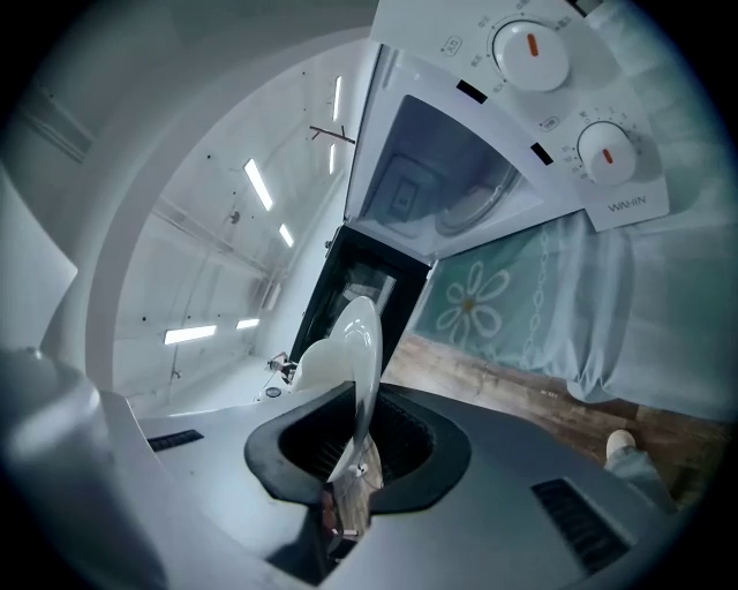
### Between point (x=409, y=311) and point (x=318, y=240), which is further from where the shot was taken?
Point (x=318, y=240).

### Tell me the distance between point (x=511, y=242) and point (x=443, y=273). A rough figure will do.
~0.17 meters.

### Is it point (x=210, y=256) or point (x=215, y=371) that's closer to the camera?
Point (x=210, y=256).

### How far does point (x=511, y=242) lie from the point of view of this shot? A rough figure will do.
~0.21 meters.

### How far are point (x=409, y=311) and point (x=465, y=290) from each other? A rough figure will do.
~0.16 meters.

### So is point (x=465, y=290) further from the camera than 0.1 meters, would you say?
Yep.

